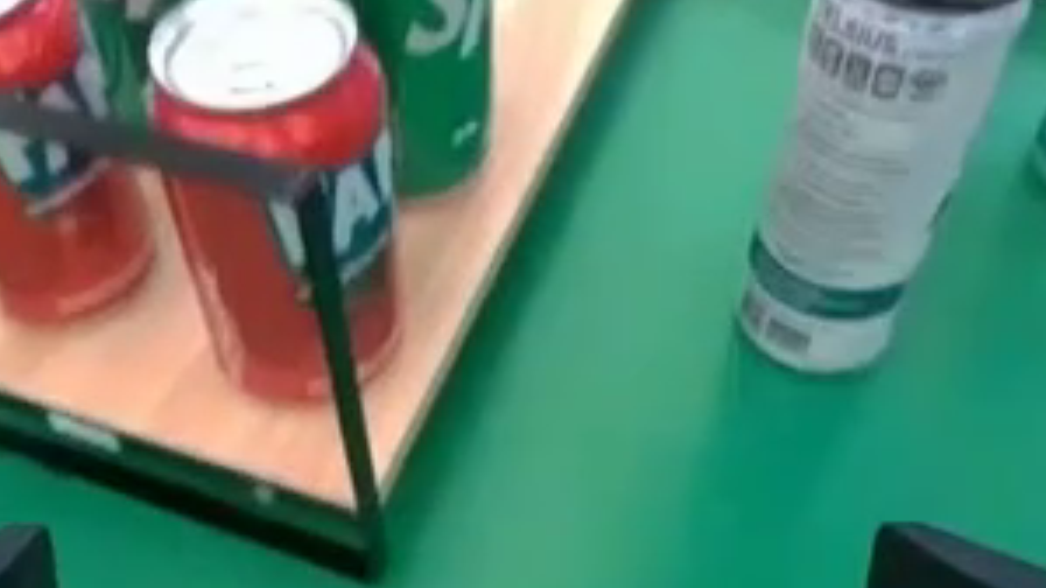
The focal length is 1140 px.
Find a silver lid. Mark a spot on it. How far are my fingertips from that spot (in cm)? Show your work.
Where the fingertips would meet: pixel (466, 576), depth ≈ 11.0 cm
Silver lid: pixel (253, 47), depth ≈ 30.0 cm
Ahead = object depth − fingertip depth = 30.0 − 11.0 = 19.0 cm
Right of the fingertips ≈ -3.9 cm
Down from the fingertips ≈ -10.7 cm
Total distance = √(ahead² + right² + down²) = √(19.0² + (-3.9)² + (-10.7)²) = 22.2 cm
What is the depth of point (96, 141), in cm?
26.0
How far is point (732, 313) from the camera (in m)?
0.454
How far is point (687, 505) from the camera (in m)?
0.402
